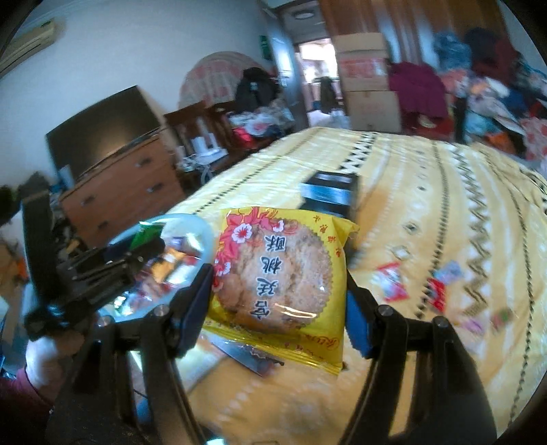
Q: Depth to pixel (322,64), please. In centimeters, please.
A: 351.1 centimetres
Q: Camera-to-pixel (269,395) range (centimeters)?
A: 23.8 centimetres
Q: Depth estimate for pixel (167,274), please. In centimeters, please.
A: 36.0 centimetres
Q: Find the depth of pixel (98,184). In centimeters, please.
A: 91.7 centimetres
